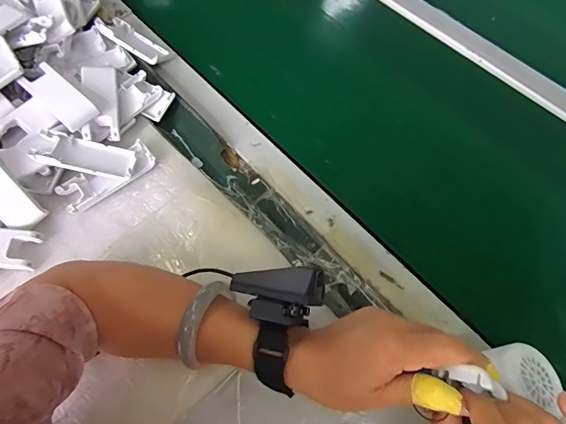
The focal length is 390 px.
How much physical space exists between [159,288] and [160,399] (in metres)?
0.095

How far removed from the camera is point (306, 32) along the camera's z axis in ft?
2.303

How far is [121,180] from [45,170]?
7.8cm

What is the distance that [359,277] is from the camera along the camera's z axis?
39.2 centimetres

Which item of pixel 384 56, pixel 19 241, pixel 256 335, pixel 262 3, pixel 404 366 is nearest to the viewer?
pixel 404 366

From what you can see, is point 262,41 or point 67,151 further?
point 262,41

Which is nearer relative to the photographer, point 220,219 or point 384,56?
point 220,219

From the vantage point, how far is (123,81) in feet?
1.522

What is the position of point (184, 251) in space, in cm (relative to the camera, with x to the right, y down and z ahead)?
(-9.9, 4.0, 39.0)

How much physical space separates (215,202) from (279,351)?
0.185 m

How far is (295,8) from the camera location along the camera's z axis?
0.664 meters

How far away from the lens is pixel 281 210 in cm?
42.7

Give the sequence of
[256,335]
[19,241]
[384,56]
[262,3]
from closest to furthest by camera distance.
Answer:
[256,335] < [19,241] < [262,3] < [384,56]

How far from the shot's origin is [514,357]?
0.988 feet

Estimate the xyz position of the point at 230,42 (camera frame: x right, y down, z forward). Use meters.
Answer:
(-0.087, -0.281, 0.643)

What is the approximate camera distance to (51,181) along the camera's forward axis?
42.2 cm

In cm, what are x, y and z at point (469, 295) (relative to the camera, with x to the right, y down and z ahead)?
(21.3, 9.5, 44.2)

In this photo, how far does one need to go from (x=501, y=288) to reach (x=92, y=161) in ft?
1.554

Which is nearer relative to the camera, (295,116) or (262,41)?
(262,41)

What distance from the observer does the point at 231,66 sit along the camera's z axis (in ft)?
2.200

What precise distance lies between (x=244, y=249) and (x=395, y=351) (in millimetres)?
183

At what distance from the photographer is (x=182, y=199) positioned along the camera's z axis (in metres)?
0.417

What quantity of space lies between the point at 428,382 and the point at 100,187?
14.55 inches
